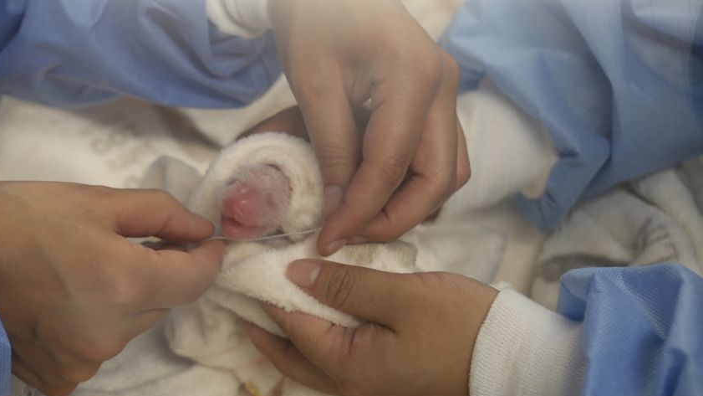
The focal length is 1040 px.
[request] What's the camera depth reading for the white knit cuff at [526, 367]?
a: 477 millimeters b: 223 millimeters
[reply] a
